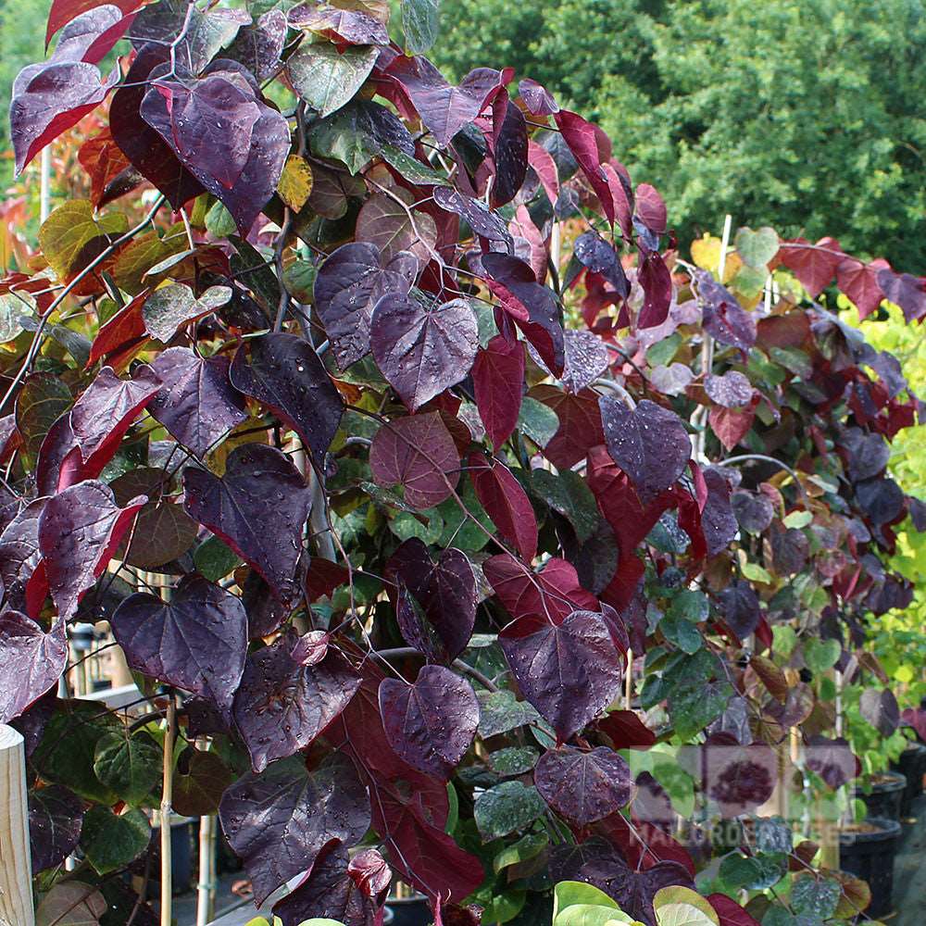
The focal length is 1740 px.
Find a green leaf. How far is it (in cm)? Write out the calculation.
Position in the image: (330, 73)
Edges: (293, 85), (375, 59)
Size in the image = √((375 - 293)² + (85 - 59)²) = 86 px
Real size ≈ 6.2 cm
Depth = focal length × real size / size in the image = 1740 × 6.2 / 86 = 125.4 cm
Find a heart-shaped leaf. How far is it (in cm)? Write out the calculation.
Position in the image: (254, 510)
Edges: (226, 464), (298, 594)
Size in the image = √((298 - 226)² + (594 - 464)²) = 149 px
Real size ≈ 9.9 cm
Depth = focal length × real size / size in the image = 1740 × 9.9 / 149 = 115.6 cm
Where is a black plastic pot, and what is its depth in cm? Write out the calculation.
Position in the image: (872, 861)
Edges: (869, 818), (878, 918)
Size in the image = √((878 - 869)² + (918 - 818)²) = 100 px
Real size ≈ 20.2 cm
Depth = focal length × real size / size in the image = 1740 × 20.2 / 100 = 351.5 cm
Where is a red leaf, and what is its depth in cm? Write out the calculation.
Position in the image: (499, 387)
Edges: (496, 450), (501, 335)
Size in the image = √((501 - 496)² + (450 - 335)²) = 115 px
Real size ≈ 8.5 cm
Depth = focal length × real size / size in the image = 1740 × 8.5 / 115 = 128.6 cm
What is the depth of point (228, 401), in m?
1.14
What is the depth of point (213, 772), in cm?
142.7
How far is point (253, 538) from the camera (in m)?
1.15
